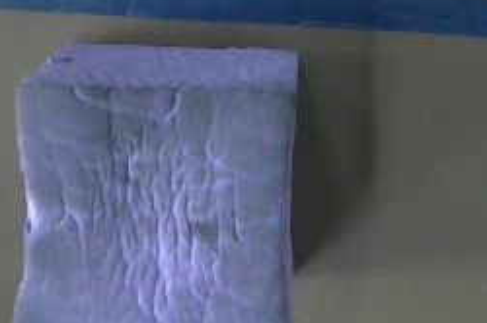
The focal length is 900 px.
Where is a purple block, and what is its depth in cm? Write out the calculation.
Location: (158, 218)
Endpoints: (27, 213), (290, 220)
Apparent size = √((290 - 27)² + (220 - 213)²) = 263 px
Physical size ≈ 5.0 cm
Depth = focal length × physical size / apparent size = 900 × 5.0 / 263 = 17.1 cm
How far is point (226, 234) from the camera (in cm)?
16.8
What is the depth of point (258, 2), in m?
0.222
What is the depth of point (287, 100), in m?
0.165
